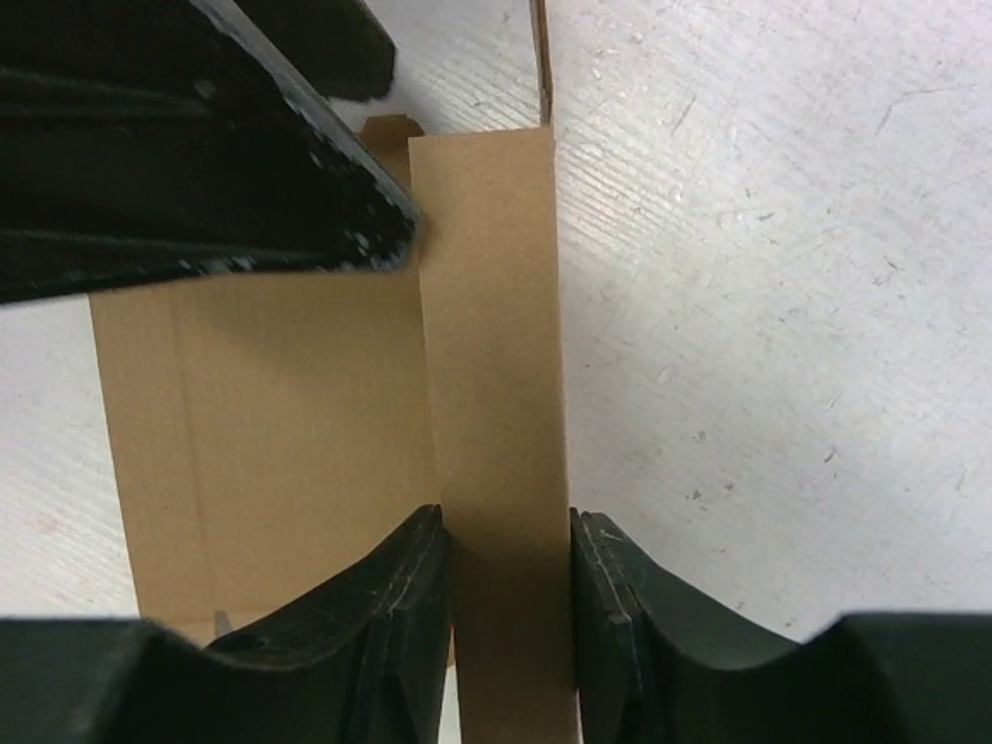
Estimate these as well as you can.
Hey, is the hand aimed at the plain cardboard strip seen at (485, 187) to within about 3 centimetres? Nope.
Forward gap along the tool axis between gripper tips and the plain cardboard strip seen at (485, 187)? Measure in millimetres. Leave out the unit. 18
